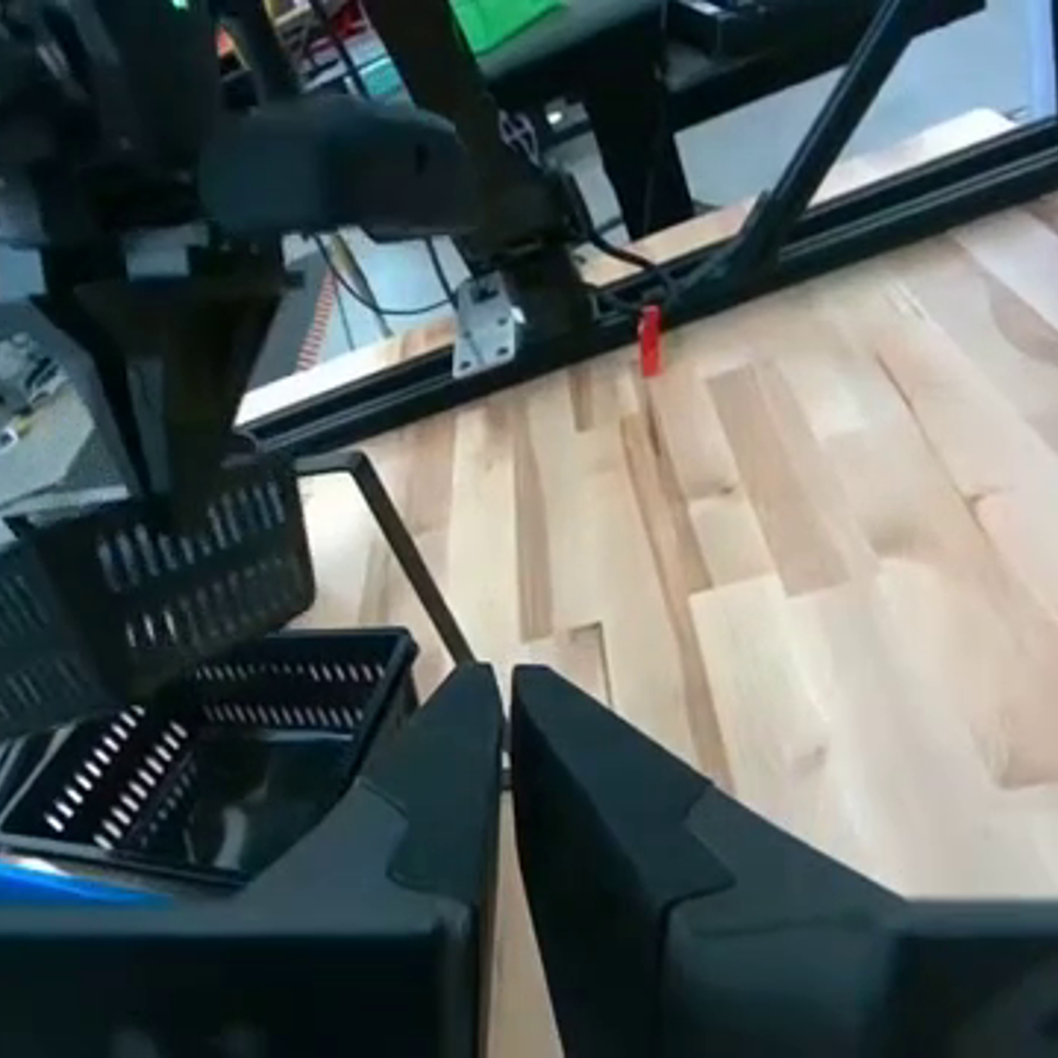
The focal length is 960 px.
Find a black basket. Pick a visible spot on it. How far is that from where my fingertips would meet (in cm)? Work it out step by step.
Where the fingertips would meet: pixel (505, 704), depth ~ 11.0 cm
Black basket: pixel (177, 792), depth ~ 45.0 cm
Ahead = object depth - fingertip depth = 45.0 - 11.0 = 34.0 cm
Right of the fingertips ~ -12.3 cm
Down from the fingertips ~ 10.1 cm
Distance = sqrt(ahead**2 + right**2 + down**2) = sqrt(34.0**2 + (-12.3)**2 + 10.1**2) = 37.5 cm
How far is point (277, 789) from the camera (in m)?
0.433
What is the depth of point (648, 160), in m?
1.024
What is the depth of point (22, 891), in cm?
34.0
